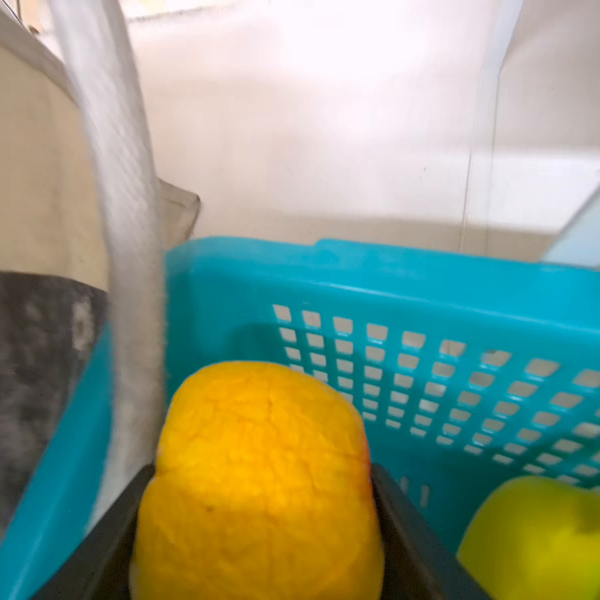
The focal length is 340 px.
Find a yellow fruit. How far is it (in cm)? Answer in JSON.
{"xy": [258, 515], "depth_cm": 6.3}
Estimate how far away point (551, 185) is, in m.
0.198
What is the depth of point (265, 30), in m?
0.351
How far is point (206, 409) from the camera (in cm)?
7.7
